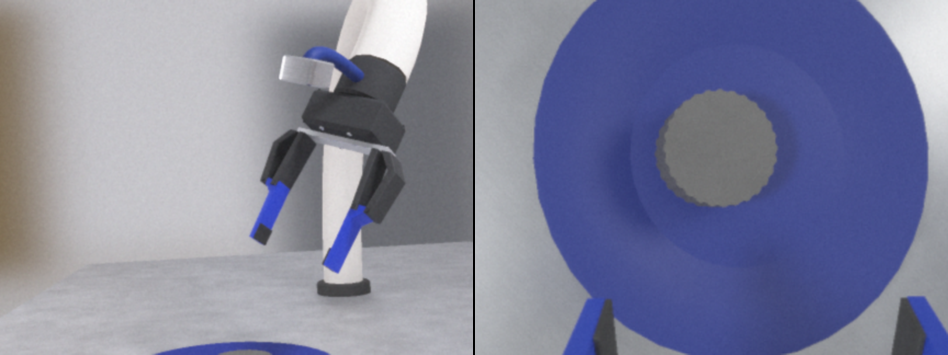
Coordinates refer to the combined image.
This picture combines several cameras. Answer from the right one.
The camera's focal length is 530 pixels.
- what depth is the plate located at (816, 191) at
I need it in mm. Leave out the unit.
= 295
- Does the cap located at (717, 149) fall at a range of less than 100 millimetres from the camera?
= No.
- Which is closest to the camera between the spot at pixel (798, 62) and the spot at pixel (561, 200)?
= spot at pixel (561, 200)
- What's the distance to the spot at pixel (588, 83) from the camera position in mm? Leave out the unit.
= 258
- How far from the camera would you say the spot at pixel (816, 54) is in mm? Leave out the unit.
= 295
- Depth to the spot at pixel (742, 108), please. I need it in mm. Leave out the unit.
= 257
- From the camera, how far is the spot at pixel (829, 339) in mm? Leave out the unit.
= 297
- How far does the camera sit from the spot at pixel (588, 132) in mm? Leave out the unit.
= 258
